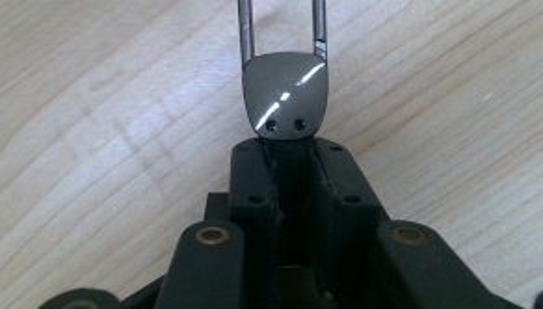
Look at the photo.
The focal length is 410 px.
1. Which of these is closer to the viewer: point (x=426, y=300) or the carabiner clip at (x=283, y=56)?
[A] point (x=426, y=300)
[B] the carabiner clip at (x=283, y=56)
A
2. Checking: how far is point (x=164, y=200) from my camera right now?
[A] 13.5 cm
[B] 7.5 cm
A
3. Tell which is farther away: point (x=510, y=62) or point (x=270, y=175).
[A] point (x=510, y=62)
[B] point (x=270, y=175)
A
4. what is distance of point (x=497, y=10) to the camera
[A] 4.2 cm
[B] 12.8 cm
[C] 7.3 cm
B
5. Point (x=73, y=146) is how far from the camera?
[A] 7.8 cm
[B] 22.5 cm
[C] 13.2 cm
C
6. distance the carabiner clip at (x=283, y=56) and point (x=73, y=146)
[A] 11.6 cm
[B] 5.4 cm
[C] 7.9 cm
C
7. Looking at this photo, what's the depth of point (x=201, y=121)?
[A] 13.2 cm
[B] 8.1 cm
A
